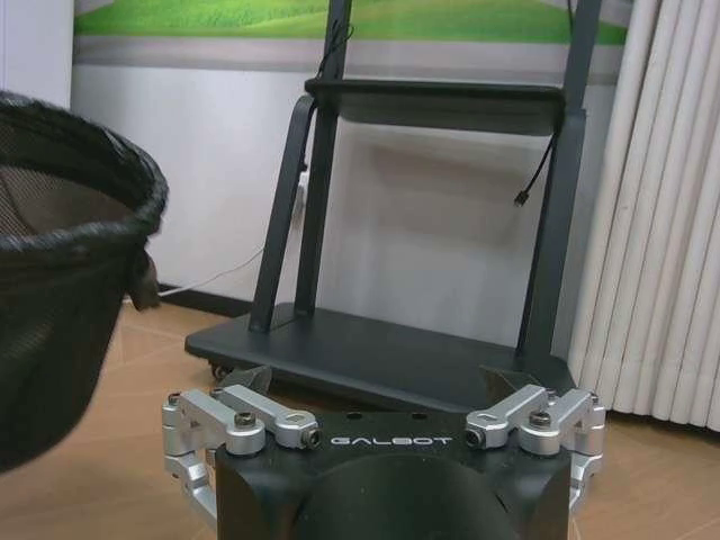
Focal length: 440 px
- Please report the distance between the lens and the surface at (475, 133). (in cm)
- 103.5 cm.
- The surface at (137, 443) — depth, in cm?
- 60.0 cm.
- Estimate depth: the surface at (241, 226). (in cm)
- 123.8 cm.
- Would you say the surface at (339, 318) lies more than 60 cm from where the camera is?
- Yes.
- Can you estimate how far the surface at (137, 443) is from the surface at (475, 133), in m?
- 0.920 m.
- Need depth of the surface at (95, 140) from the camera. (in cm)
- 40.1 cm.
